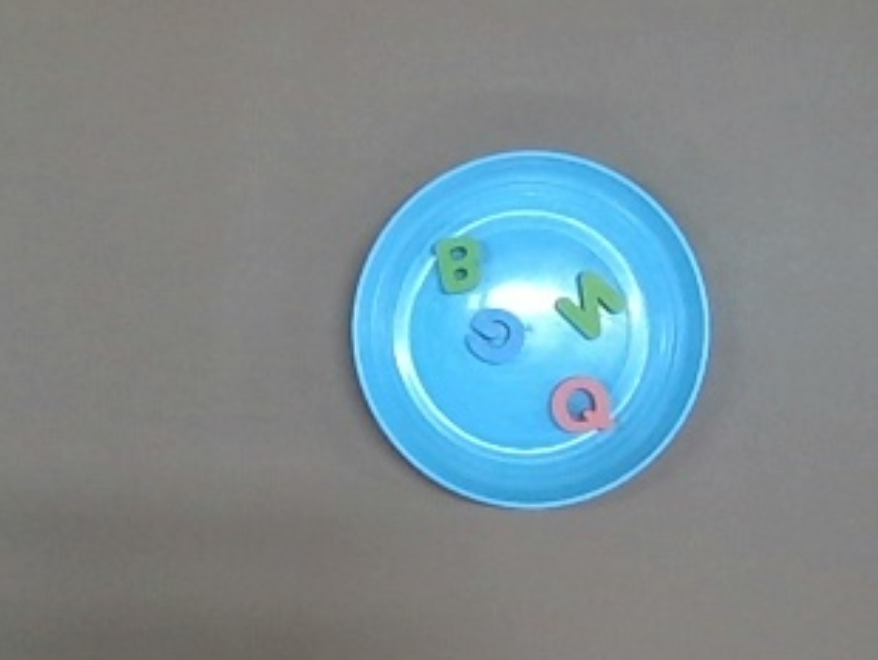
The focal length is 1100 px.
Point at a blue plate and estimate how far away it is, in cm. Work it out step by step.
Location: (528, 327)
Opposite edges: (352, 328), (709, 328)
Size in the image = 709 - 352 = 357 px
Actual size ≈ 19.8 cm
Distance from the camera = focal length × actual size / size in the image = 1100 × 19.8 / 357 = 61.0 cm
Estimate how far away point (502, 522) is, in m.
0.632
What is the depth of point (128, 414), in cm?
63.3
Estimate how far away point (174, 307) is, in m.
0.631
